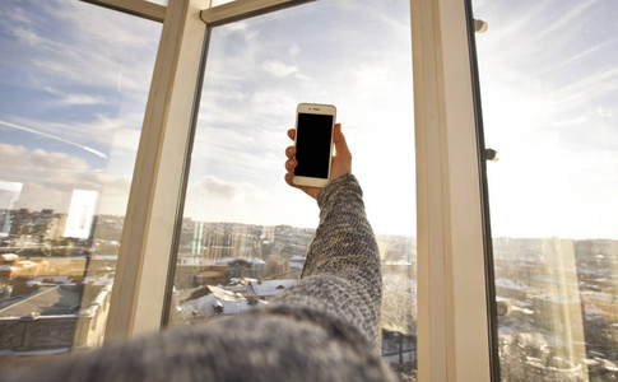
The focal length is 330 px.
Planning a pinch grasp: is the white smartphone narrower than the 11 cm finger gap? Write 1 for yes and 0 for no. 1
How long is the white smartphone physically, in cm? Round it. about 14 cm
